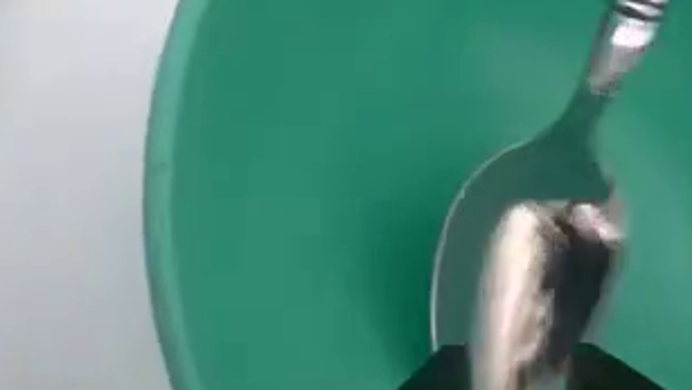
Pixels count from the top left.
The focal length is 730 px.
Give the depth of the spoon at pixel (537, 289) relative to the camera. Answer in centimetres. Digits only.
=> 10.8
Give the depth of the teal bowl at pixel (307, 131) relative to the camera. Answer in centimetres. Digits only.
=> 12.5
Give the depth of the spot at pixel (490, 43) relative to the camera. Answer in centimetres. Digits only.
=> 14.4
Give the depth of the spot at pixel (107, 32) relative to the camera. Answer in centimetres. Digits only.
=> 16.4
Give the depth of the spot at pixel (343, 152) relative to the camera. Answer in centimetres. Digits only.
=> 13.2
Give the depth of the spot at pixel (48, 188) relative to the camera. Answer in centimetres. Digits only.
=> 15.3
